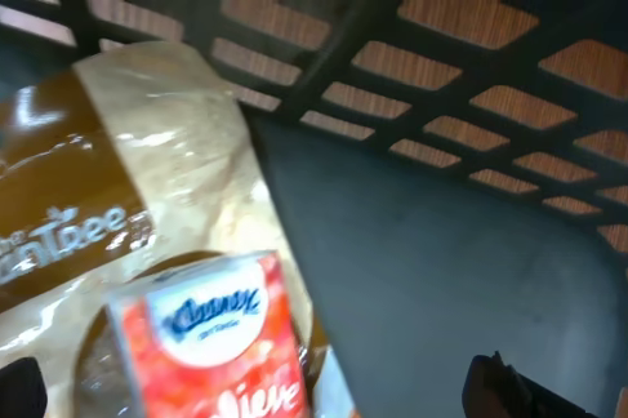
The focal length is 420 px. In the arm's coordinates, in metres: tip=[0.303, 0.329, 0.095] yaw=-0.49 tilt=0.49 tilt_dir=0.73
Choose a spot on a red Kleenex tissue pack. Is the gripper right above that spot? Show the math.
Red Kleenex tissue pack: pixel (215, 363)
Where the gripper would land: (237, 350)
Error right in the picture ~ -0.006 m
Error up in the picture ~ -0.003 m
Picture right, in the arm's axes = (cos(yaw), sin(yaw)) = (cos(-0.49), sin(-0.49)) = (0.882, -0.471)
Picture up, in the arm's axes = (-sin(yaw), cos(yaw)) = (0.471, 0.882)
Move = error right * picture right + error up * picture up = -0.006 * (0.882, -0.471) + (-0.003) * (0.471, 0.882) = (-0.007, 0.000) m
New position = tip + move = (0.303, 0.329) + (-0.007, 0.000) = (0.296, 0.329) m
Distance to move = sqrt((-0.007)**2 + 0.000**2) = 0.007 m
Lined up (within 0.02 m)? 0.007 < 0.02, so yes
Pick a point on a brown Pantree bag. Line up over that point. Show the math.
Brown Pantree bag: pixel (62, 219)
Where the gripper would land: (237, 350)
Error right in the picture ~ -0.054 m
Error up in the picture ~ 0.037 m
Picture right, in the arm's axes = (cos(yaw), sin(yaw)) = (cos(-0.49), sin(-0.49)) = (0.882, -0.471)
Picture up, in the arm's axes = (-sin(yaw), cos(yaw)) = (0.471, 0.882)
Move = error right * picture right + error up * picture up = -0.054 * (0.882, -0.471) + 0.037 * (0.471, 0.882) = (-0.030, 0.058) m
New position = tip + move = (0.303, 0.329) + (-0.030, 0.058) = (0.273, 0.387) m
Distance to move = sqrt((-0.030)**2 + 0.058**2) = 0.065 m
Lined up to begin with (within 0.02 m)? 0.065 >= 0.02, so no
